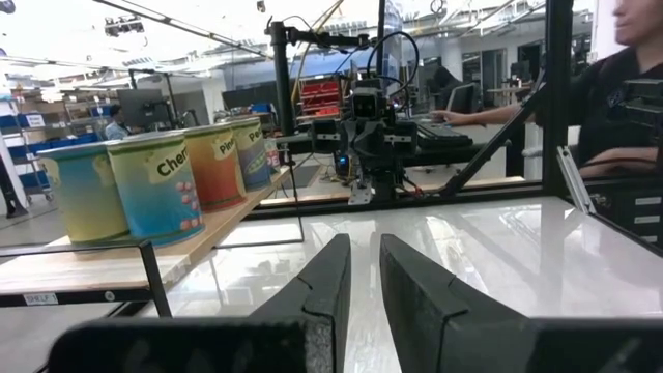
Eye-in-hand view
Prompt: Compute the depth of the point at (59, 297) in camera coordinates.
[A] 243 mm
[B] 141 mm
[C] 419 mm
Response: [A]

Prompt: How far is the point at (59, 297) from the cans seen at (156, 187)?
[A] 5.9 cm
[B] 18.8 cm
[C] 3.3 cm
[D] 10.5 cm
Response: [D]

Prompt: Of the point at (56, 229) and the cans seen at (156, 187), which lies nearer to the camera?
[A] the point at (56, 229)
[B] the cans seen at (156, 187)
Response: [B]

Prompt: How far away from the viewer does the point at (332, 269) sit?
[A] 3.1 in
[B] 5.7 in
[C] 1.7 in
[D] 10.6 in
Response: [A]

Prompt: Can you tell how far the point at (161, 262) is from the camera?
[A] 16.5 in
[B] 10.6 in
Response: [B]

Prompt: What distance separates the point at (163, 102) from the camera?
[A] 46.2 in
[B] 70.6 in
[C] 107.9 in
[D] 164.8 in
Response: [D]

